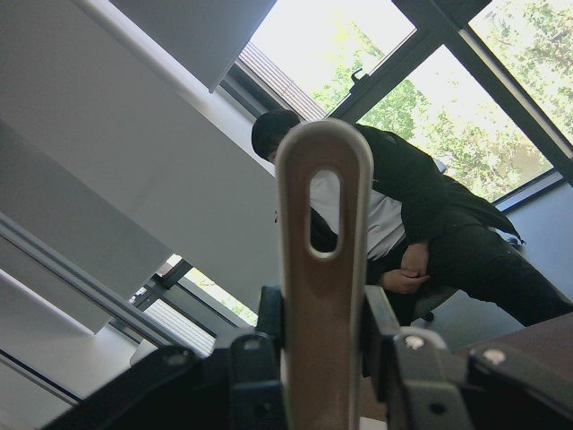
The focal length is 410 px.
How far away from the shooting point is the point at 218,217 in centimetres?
216.6

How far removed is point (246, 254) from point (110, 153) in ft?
2.837

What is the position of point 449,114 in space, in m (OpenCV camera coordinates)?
(0.788, -0.493, 2.046)

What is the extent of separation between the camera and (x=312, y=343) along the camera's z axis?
0.482ft

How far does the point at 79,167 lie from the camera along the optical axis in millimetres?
2149

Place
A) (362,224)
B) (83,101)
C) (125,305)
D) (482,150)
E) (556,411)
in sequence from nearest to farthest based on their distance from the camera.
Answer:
(556,411) < (362,224) < (125,305) < (83,101) < (482,150)

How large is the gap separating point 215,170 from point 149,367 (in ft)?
6.488

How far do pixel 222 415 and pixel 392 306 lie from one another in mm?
1160

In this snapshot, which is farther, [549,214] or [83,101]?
[83,101]

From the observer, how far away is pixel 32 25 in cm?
181.4

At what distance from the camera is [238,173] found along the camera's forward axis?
2011 mm

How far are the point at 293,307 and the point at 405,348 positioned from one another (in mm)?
49

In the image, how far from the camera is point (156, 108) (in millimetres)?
1918

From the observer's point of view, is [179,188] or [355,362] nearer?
[355,362]

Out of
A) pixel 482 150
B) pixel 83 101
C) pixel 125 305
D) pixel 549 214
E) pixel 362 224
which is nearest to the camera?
pixel 362 224

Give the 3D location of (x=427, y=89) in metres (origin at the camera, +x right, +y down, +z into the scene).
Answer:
(0.661, -0.603, 1.997)

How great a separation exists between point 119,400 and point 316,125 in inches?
3.52

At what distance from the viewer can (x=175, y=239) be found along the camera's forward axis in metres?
2.285

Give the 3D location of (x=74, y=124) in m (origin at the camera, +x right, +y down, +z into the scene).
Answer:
(-1.056, -0.441, 2.025)

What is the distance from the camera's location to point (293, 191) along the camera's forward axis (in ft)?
0.439

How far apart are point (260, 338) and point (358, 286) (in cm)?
4.5

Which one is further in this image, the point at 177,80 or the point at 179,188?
the point at 179,188

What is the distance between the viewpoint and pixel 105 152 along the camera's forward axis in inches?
81.92
